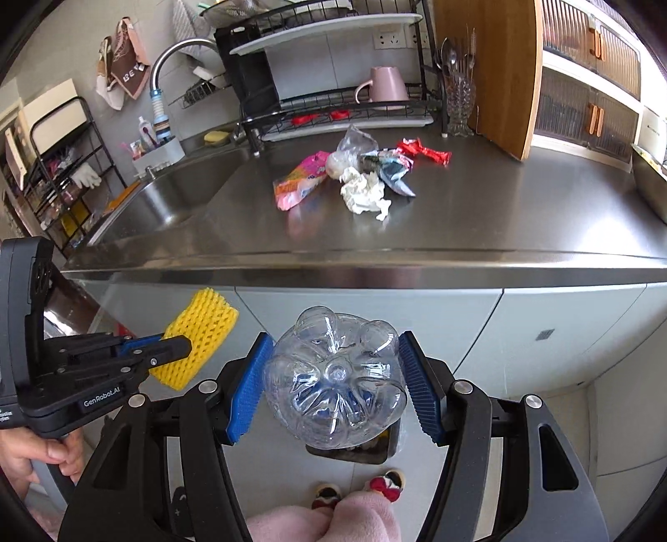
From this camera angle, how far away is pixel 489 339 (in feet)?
1.202

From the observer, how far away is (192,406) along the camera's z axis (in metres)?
0.061

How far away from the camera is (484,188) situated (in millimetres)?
294

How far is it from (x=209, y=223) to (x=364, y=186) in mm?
242

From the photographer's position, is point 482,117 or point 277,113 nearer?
point 482,117

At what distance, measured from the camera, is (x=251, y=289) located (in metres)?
0.351

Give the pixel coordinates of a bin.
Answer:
[374, 452]

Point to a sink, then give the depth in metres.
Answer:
(166, 200), 0.805 metres

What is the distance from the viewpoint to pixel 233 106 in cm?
64.7

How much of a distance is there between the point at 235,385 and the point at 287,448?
3.173ft

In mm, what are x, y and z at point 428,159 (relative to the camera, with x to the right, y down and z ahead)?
(155, -186, 367)

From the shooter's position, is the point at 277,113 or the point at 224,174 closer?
the point at 277,113

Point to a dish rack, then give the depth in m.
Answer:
(333, 113), 0.451 m

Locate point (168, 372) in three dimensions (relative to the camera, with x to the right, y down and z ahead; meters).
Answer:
(-0.135, 0.081, 0.168)

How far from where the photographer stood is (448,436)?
0.058 metres

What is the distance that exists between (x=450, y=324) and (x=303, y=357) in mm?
309

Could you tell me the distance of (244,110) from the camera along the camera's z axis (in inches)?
17.57

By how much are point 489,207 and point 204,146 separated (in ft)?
2.887

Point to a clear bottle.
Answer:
[333, 375]

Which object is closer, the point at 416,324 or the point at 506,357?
the point at 416,324

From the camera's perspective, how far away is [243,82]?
427mm
